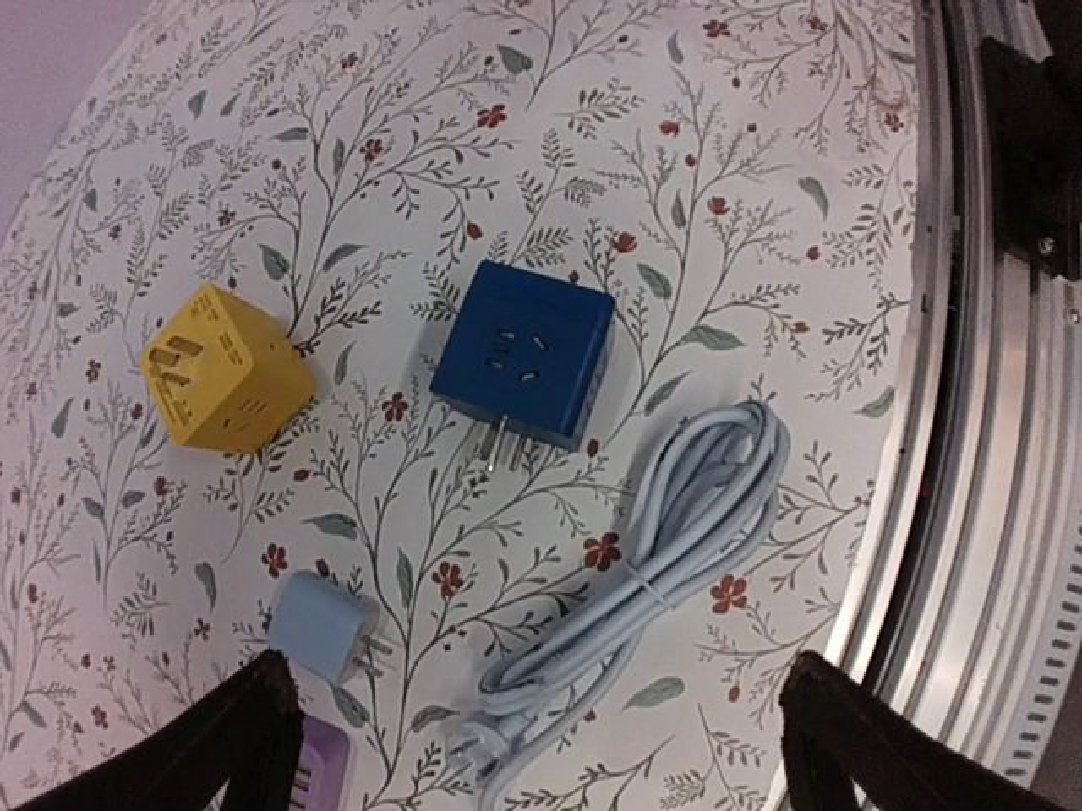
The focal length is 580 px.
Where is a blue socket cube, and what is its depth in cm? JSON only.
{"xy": [524, 359], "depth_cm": 21.9}
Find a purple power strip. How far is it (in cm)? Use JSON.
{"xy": [325, 751], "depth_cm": 22.8}
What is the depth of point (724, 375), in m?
0.27
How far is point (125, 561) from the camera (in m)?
0.28
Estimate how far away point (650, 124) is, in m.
0.30
